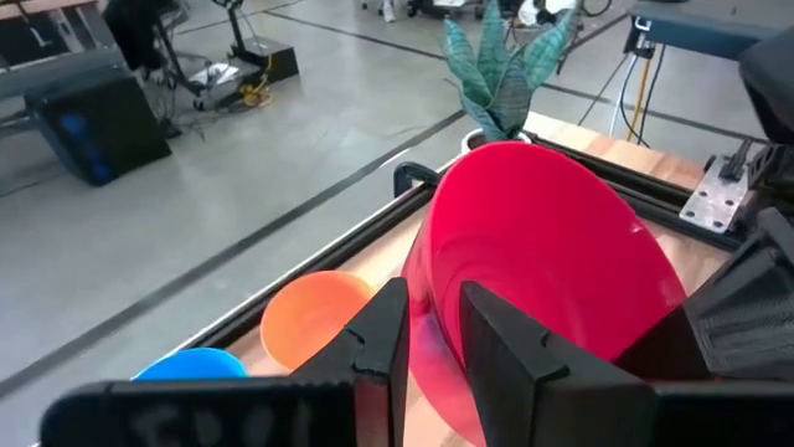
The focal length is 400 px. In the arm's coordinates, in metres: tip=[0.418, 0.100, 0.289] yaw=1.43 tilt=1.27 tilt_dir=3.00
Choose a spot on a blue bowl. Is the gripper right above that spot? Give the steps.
Blue bowl: pixel (196, 364)
Where the gripper would land: (437, 304)
Error right in the picture ≈ -0.198 m
Error up in the picture ≈ 0.140 m, after correcting for the viewing angle (in raw pixels, the point is below the landing spot)
Picture right, in the arm's axes = (cos(yaw), sin(yaw)) = (cos(1.43), sin(1.43)) = (0.140, 0.990)
Picture up, in the arm's axes = (-sin(yaw), cos(yaw)) = (-0.990, 0.140)
Move = error right × picture right + error up × picture up = -0.198 × (0.140, 0.990) + 0.140 × (-0.990, 0.140) = (-0.166, -0.176) m
Target = tip + move = (0.418, 0.100) + (-0.166, -0.176) = (0.252, -0.076) m
Length of the move = √((-0.166)² + (-0.176)²) = 0.242 m
Lined up (within 0.02 m)? 0.242 ≥ 0.02, so no
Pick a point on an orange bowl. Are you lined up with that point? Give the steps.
Orange bowl: pixel (320, 299)
Where the gripper would land: (437, 304)
Error right in the picture ≈ -0.097 m
Error up in the picture ≈ 0.226 m
Picture right, in the arm's axes = (cos(yaw), sin(yaw)) = (cos(1.43), sin(1.43)) = (0.140, 0.990)
Picture up, in the arm's axes = (-sin(yaw), cos(yaw)) = (-0.990, 0.140)
Move = error right × picture right + error up × picture up = -0.097 × (0.140, 0.990) + 0.226 × (-0.990, 0.140) = (-0.237, -0.064) m
Target = tip + move = (0.418, 0.100) + (-0.237, -0.064) = (0.181, 0.036) m
Length of the move = √((-0.237)² + (-0.064)²) = 0.245 m
Lined up (within 0.02 m)? 0.245 ≥ 0.02, so no
